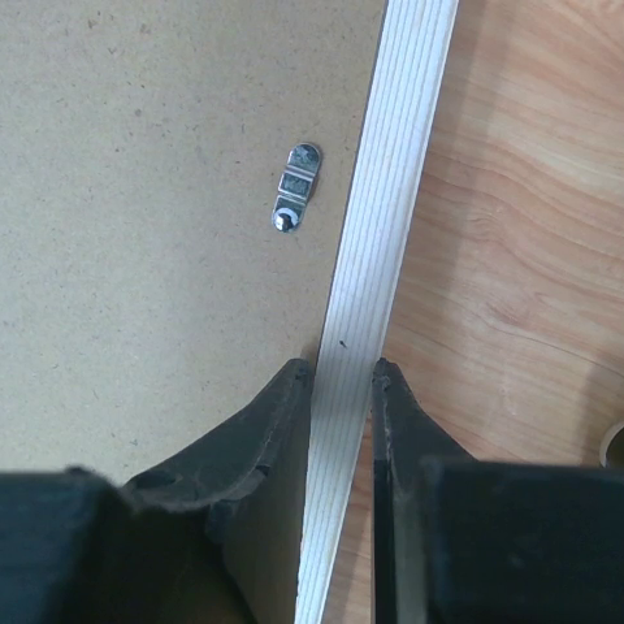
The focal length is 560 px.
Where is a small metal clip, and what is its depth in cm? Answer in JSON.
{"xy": [302, 168], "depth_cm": 13.9}
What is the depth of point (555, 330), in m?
0.16
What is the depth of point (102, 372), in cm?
15.7
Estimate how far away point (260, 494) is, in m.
0.07
